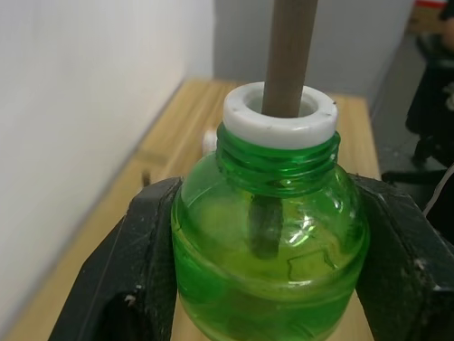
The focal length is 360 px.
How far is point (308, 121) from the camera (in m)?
0.063
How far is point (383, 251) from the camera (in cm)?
6.9
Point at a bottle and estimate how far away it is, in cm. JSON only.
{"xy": [269, 303], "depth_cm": 6.8}
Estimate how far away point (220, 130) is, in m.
0.071
